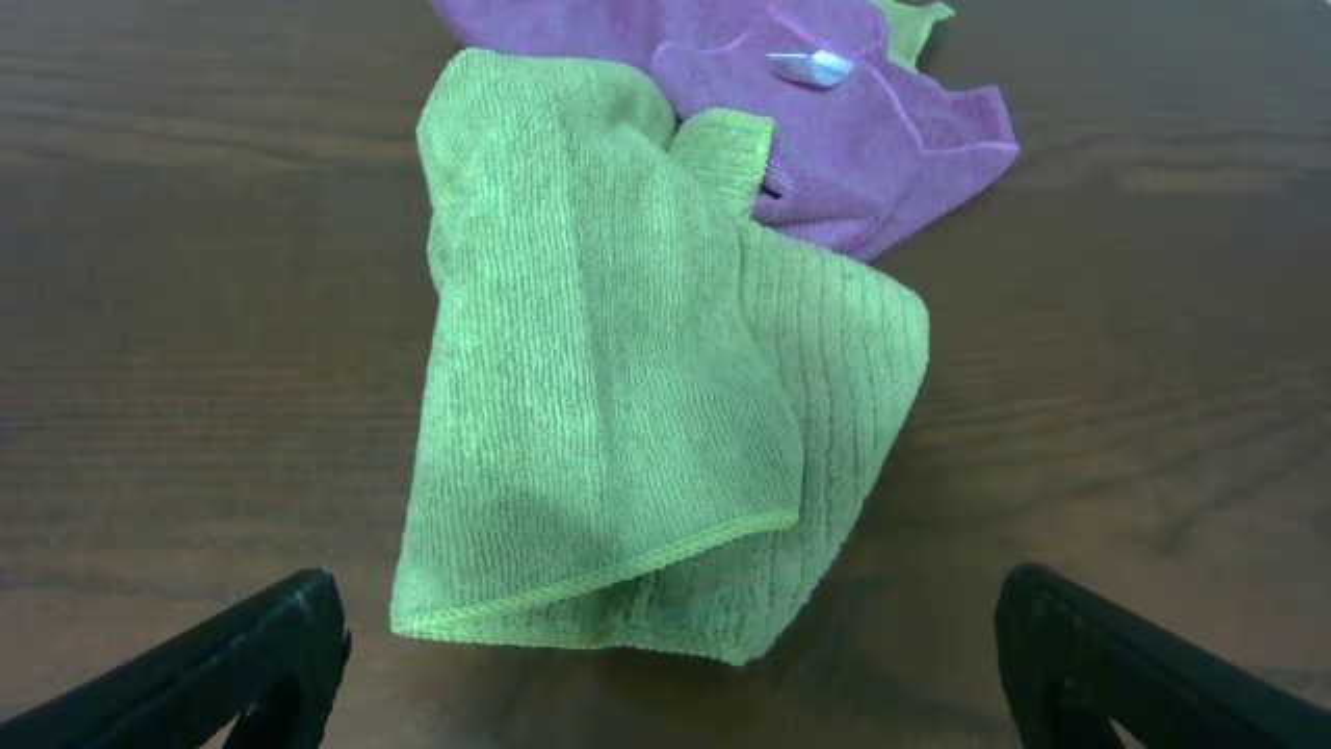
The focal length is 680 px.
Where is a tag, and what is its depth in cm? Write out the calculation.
Pixel: (820, 69)
Opposite edges: (768, 56), (847, 74)
Size in pixels = sqrt((847 - 768)**2 + (74 - 56)**2) = 81 px
Real size ~ 3.6 cm
Depth = focal length * real size / size in pixels = 680 * 3.6 / 81 = 30.2 cm
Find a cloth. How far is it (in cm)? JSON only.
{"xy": [889, 146], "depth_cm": 28.9}
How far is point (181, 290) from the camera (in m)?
0.239
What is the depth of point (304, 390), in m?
0.222
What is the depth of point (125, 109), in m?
0.288
